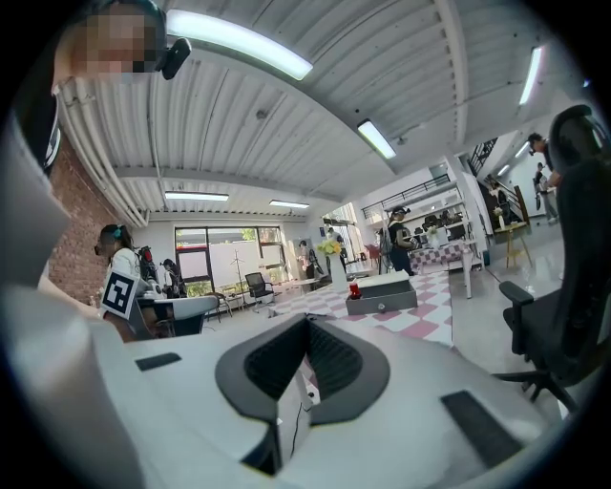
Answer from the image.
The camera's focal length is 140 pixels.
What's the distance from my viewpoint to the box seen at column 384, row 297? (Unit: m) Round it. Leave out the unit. 0.4
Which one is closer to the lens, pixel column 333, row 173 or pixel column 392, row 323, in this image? pixel column 392, row 323
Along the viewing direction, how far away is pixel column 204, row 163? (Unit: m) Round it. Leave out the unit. 2.0
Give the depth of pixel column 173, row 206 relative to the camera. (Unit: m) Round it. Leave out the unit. 2.9
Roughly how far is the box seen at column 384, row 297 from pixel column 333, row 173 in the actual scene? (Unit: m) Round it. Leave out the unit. 3.4
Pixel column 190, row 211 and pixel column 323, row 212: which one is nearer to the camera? pixel column 190, row 211
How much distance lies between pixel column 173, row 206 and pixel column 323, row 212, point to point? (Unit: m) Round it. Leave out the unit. 4.5
